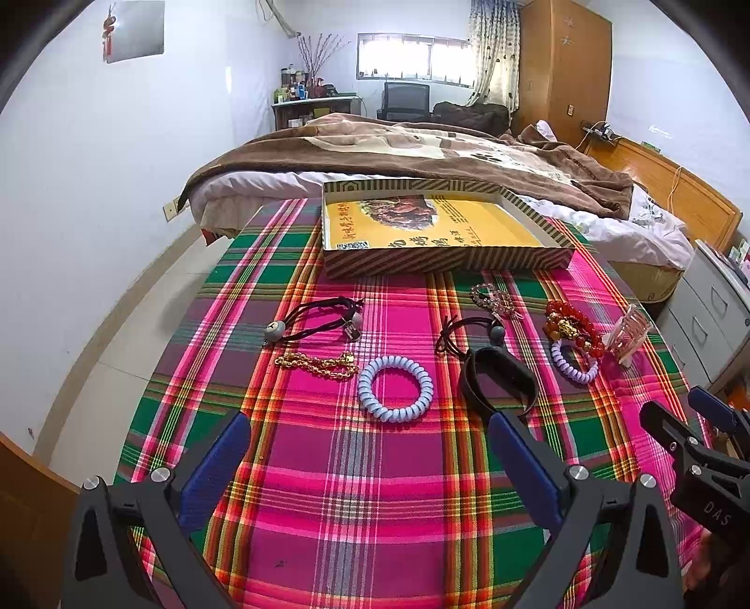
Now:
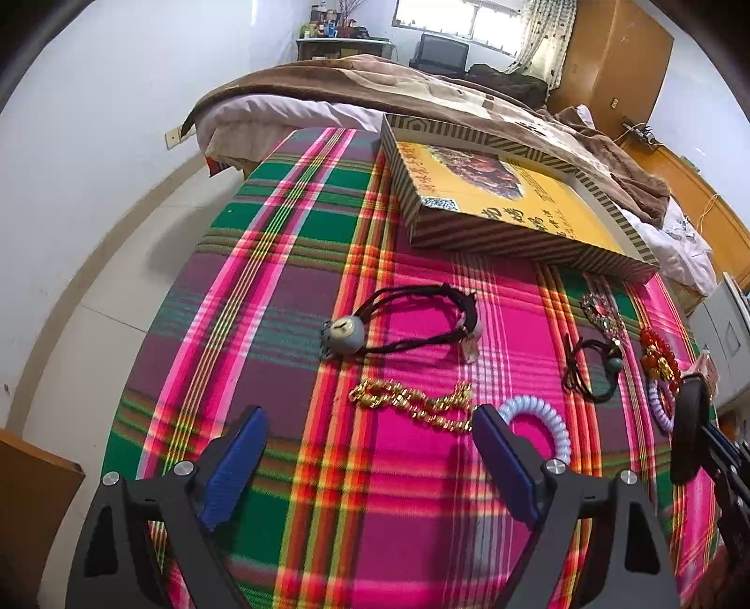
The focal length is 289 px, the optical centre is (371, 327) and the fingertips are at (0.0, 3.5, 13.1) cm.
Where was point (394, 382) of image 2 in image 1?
[302, 353]
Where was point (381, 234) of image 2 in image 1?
[308, 274]
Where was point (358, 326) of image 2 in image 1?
[280, 325]
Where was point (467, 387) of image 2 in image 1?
[348, 354]
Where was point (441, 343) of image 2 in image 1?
[328, 330]
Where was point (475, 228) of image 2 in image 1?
[365, 258]
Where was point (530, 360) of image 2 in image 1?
[407, 336]
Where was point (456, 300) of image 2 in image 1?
[347, 306]
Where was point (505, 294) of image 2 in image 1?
[393, 298]
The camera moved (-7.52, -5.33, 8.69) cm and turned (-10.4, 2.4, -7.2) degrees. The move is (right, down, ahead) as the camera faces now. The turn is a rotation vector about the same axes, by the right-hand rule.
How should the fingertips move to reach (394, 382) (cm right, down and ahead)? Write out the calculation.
In image 1: (302, 353)
Lens distortion: small
Corrected for the turn = (302, 353) rotated by (10.4, -2.4, 7.2) degrees = (289, 291)
Shift in x = 289 - 394 = -105 px
Pixels from centre = 289 - 371 = -82 px
Depth = (focal length * move right - pixels from centre * move ahead) / shift = (289 * (-7.52) - (-82) * 8.69) / (-105) = (-2173.28 - (-712.58)) / (-105) = -1460.7 / (-105) = 13.9 cm
Right of the camera = (x - centre x) * depth / focal length = (394 - 371) * 13.9 / 289 = 1.1 cm
Down from the camera = (y - centre y) * depth / focal length = (382 - 327) * 13.9 / 289 = 2.6 cm
Offset = (right, down, depth) - fingertips = (1.1, 2.6, 13.9) - (0.0, 3.5, 13.1) = (1.1, -0.9, 0.8) cm
Between the fingers? maybe
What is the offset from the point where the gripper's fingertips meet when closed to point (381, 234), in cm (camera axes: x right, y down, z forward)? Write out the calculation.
In image 1: (308, 274)
Lens distortion: small
Corrected for the turn = (308, 274) rotated by (10.4, -2.4, 7.2) degrees = (302, 208)
Shift in x = 302 - 381 = -79 px
Pixels from centre = 302 - 371 = -69 px
Depth = (focal length * move right - pixels from centre * move ahead) / shift = (289 * (-7.52) - (-69) * 8.69) / (-79) = (-2173.28 - (-599.61)) / (-79) = -1573.67 / (-79) = 19.9 cm
Right of the camera ≈ 0.7 cm
Down from the camera ≈ -6.7 cm
Offset = (right, down, depth) - fingertips = (0.7, -6.7, 19.9) - (0.0, 3.5, 13.1) = (0.7, -10.2, 6.8) cm
Between the fingers? no
